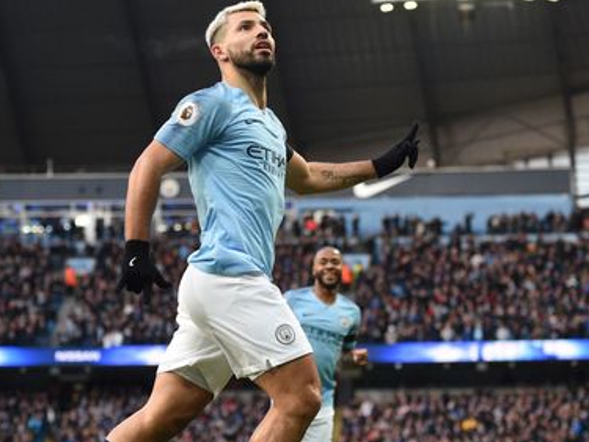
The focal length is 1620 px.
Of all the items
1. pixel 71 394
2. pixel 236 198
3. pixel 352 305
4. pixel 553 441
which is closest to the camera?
pixel 236 198

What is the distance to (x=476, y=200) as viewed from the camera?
6022 centimetres

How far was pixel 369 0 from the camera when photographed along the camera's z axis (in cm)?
5902

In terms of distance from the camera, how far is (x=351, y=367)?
53.1m

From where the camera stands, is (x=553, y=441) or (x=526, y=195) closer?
(x=553, y=441)

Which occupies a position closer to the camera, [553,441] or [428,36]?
[553,441]

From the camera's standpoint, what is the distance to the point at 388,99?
62.9 metres

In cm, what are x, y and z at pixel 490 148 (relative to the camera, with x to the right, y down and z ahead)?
(773, -285, 6417)

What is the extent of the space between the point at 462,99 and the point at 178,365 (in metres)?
55.0

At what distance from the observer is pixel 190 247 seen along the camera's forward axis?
183 feet

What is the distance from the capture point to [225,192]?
863 cm

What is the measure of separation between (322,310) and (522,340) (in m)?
35.7

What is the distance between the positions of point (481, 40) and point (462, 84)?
2.48 meters

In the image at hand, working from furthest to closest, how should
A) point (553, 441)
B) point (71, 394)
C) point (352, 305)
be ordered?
point (71, 394) > point (553, 441) > point (352, 305)

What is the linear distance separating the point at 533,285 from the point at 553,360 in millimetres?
2487

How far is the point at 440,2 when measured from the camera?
57.5 metres

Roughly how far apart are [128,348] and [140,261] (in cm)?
4407

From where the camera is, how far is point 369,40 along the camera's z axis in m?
60.3

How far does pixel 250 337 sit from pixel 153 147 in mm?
1113

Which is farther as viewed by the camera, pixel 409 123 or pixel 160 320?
pixel 409 123

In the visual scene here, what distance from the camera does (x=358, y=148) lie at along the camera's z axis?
64.7 metres

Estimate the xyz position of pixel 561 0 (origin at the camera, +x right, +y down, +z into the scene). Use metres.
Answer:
(9.68, -7.98, 59.05)

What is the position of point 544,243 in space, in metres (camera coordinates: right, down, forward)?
(8.40, 0.74, 55.00)
